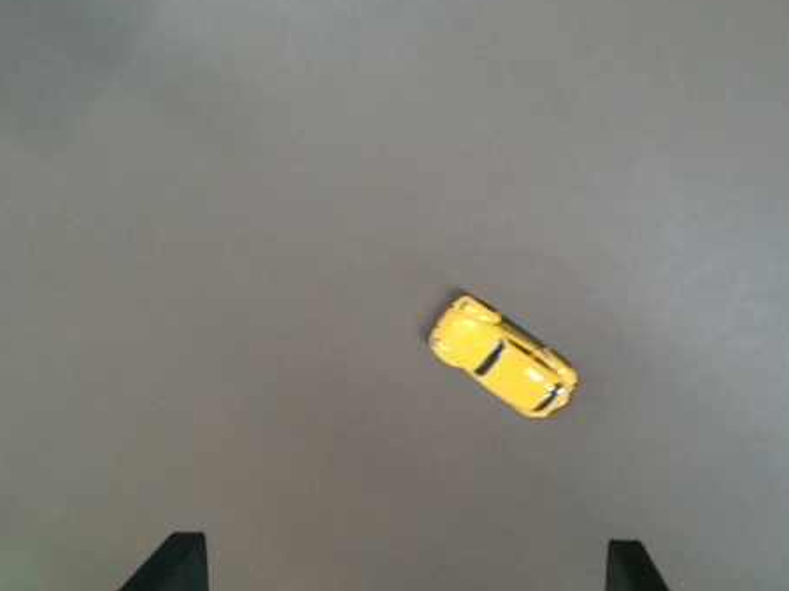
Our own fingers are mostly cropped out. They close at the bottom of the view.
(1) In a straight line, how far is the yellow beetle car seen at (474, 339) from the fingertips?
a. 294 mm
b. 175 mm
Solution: a. 294 mm
